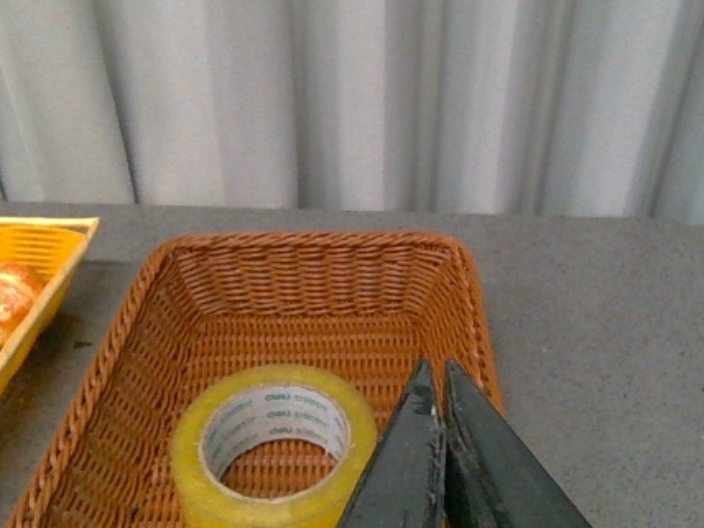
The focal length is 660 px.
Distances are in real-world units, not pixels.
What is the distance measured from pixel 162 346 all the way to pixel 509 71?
0.39 metres

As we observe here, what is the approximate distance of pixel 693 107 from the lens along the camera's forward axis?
2.093 ft

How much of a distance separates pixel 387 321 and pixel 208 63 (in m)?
0.29

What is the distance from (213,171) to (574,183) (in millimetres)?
378

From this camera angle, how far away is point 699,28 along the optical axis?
59.4cm

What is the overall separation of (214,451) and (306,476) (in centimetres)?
6.2

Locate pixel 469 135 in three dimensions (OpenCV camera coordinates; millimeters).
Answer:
(119, -130, 653)

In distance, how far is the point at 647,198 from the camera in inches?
26.68

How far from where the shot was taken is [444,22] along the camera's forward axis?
0.61 metres

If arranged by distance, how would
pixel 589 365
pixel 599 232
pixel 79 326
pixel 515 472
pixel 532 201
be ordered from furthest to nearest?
pixel 532 201, pixel 599 232, pixel 79 326, pixel 589 365, pixel 515 472

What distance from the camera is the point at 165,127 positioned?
0.65m

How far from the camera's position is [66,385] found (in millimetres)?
482

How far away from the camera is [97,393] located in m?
0.39

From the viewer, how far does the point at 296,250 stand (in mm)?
511

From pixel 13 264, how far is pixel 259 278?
192 millimetres

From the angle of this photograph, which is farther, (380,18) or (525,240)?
(525,240)

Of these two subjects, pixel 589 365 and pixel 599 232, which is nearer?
pixel 589 365

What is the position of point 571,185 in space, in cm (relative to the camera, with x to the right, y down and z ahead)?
(23.2, -8.4, 68.4)

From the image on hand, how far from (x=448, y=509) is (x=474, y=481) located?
12mm

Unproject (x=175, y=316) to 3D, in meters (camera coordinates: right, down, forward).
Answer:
(-0.132, 0.039, 0.494)

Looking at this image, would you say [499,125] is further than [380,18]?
Yes

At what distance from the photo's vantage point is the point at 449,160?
68.3 cm

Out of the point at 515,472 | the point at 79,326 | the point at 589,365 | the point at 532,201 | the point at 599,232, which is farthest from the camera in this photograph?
the point at 532,201
